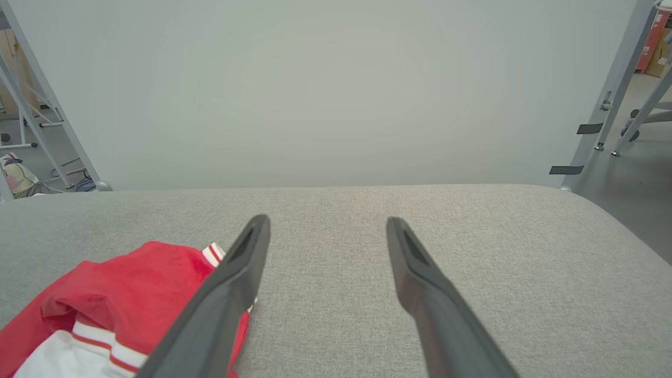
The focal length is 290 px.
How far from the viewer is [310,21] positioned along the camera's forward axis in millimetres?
538

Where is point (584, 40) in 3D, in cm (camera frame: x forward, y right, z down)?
(52.5, 43.4, -25.9)

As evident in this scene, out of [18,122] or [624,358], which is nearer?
[624,358]

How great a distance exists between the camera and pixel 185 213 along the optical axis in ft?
1.36

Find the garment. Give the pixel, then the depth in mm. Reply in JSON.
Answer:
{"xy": [133, 276], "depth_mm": 235}

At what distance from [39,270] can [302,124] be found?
0.50m

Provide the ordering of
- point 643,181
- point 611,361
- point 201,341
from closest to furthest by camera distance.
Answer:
point 201,341 → point 611,361 → point 643,181

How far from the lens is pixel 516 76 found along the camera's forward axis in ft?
1.86

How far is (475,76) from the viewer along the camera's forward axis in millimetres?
572

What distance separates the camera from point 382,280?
30.1 centimetres

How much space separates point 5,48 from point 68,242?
269.4 centimetres

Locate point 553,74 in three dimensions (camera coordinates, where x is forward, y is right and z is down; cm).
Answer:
(56.0, 40.2, -21.3)

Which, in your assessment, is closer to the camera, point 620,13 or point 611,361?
point 611,361

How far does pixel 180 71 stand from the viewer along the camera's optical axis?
60.4cm

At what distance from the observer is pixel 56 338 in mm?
204

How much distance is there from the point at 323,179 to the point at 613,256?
0.53 m

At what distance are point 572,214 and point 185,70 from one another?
0.73m

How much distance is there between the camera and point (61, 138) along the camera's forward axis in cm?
191.0
